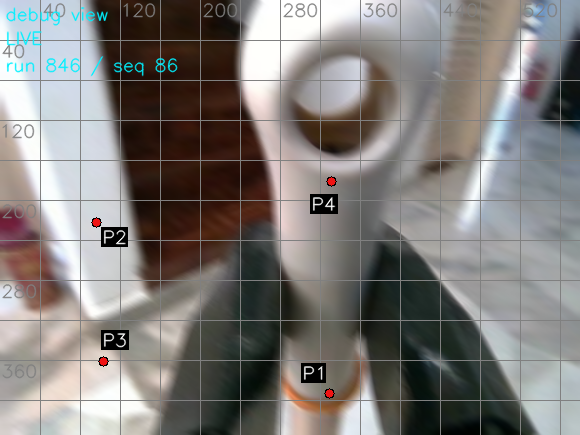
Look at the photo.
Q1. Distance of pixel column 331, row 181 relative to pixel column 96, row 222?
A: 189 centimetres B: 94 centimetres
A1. B

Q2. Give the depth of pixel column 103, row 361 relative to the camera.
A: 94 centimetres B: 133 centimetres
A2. A

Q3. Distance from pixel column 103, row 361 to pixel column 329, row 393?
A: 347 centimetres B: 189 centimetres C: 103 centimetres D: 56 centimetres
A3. C

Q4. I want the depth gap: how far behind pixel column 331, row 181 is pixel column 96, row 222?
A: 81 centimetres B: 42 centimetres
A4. A

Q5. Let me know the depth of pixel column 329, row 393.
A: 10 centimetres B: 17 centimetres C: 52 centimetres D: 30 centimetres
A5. A

